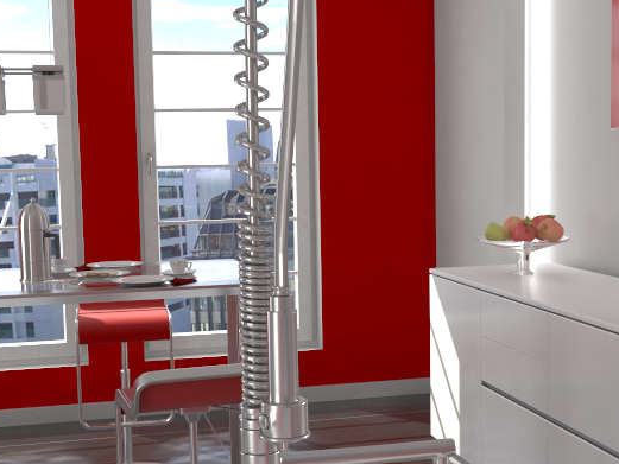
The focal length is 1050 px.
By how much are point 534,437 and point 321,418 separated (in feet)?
6.45

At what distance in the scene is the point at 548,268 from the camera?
4.73m

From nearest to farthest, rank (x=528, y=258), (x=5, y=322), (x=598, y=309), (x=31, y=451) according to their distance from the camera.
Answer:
1. (x=598, y=309)
2. (x=528, y=258)
3. (x=31, y=451)
4. (x=5, y=322)

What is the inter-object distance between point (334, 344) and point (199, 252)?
0.93 metres

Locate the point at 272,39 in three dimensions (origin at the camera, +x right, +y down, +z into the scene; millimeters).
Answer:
(-205, -1073, 5908)

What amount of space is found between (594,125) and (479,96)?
85 cm

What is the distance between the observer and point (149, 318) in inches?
176

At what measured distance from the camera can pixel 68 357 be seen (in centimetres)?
578

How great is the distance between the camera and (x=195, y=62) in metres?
5.81

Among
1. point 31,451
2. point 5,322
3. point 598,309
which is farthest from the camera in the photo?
point 5,322

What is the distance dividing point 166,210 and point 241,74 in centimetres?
488

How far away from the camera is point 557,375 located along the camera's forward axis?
3.62 m

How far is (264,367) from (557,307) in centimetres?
274

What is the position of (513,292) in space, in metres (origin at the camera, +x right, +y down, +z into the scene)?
(0.78, 0.23, 3.99)

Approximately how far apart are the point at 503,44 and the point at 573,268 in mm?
1167

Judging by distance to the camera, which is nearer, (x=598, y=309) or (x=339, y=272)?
(x=598, y=309)

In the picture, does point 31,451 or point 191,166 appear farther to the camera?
point 191,166

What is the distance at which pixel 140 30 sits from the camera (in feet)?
18.8

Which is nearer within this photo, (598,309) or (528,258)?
(598,309)

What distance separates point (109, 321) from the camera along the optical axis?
14.6 ft

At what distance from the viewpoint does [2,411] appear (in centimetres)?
557

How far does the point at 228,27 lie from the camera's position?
584 cm

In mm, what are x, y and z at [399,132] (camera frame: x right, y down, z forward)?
(513, -566, 5990)
